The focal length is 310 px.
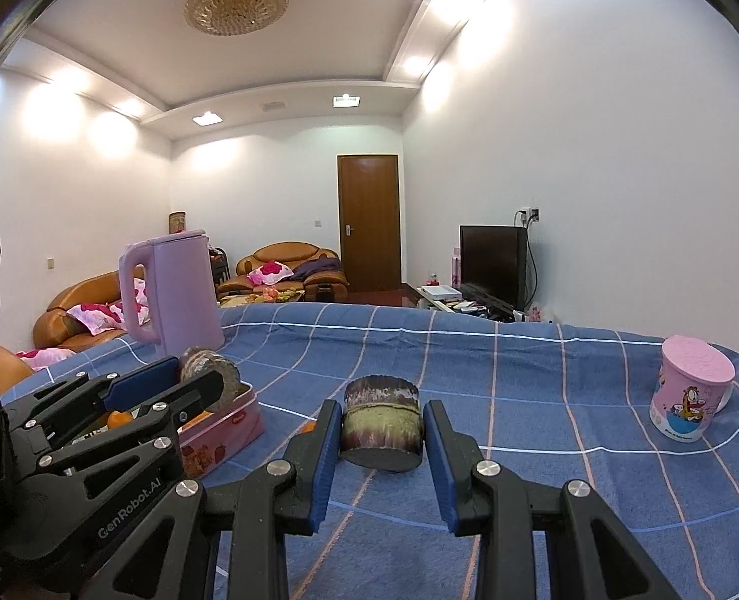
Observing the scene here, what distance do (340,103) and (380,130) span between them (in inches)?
30.44

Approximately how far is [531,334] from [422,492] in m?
0.252

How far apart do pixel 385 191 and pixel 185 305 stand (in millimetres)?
4252

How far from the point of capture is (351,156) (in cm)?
417.5

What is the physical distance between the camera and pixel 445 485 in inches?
2.82

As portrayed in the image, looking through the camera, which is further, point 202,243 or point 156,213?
point 156,213

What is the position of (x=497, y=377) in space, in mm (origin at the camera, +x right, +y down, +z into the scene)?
(153, 90, 339)

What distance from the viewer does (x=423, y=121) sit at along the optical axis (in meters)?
3.146

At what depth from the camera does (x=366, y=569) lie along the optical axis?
0.129 m

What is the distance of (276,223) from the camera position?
419.3 cm

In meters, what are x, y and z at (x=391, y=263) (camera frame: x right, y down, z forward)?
(0.319, -0.552, 4.584)

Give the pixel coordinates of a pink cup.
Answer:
[689, 397]

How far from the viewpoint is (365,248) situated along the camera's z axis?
4.482 metres

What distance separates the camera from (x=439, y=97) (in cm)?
259.5

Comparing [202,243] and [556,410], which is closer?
[556,410]

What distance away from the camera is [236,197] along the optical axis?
4.034m

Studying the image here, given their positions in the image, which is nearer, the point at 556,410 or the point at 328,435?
the point at 328,435

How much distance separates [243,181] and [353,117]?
1.865 metres
